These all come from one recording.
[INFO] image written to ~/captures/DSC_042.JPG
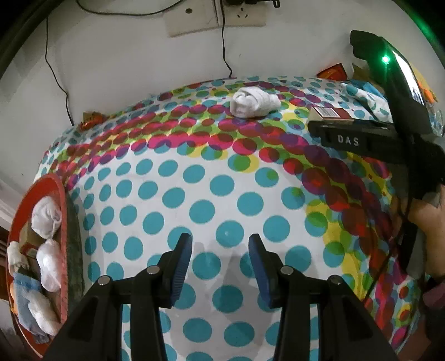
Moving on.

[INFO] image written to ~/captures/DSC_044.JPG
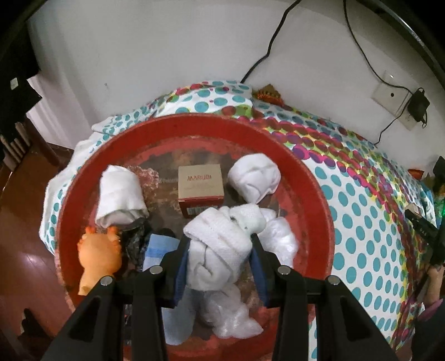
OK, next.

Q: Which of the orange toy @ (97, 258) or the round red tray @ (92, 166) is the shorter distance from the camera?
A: the orange toy
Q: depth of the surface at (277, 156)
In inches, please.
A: ~8.5 in
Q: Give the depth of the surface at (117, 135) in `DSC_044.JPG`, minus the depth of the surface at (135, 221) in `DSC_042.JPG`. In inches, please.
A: 1.6 in
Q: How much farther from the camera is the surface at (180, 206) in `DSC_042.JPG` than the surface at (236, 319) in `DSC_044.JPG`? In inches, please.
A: 2.1 in
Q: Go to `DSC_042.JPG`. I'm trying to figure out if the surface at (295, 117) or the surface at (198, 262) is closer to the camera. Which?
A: the surface at (198, 262)
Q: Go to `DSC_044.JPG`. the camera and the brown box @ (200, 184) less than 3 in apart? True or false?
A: false
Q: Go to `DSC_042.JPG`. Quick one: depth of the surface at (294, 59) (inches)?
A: ~9.7 in
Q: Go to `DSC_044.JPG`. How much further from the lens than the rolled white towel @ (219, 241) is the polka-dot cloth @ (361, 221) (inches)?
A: ~3.9 in
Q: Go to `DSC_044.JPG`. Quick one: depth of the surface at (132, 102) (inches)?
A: ~17.4 in
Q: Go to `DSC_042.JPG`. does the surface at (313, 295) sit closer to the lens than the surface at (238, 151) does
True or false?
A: true
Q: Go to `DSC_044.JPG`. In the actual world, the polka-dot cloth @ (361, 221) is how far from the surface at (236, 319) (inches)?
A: ~9.5 in
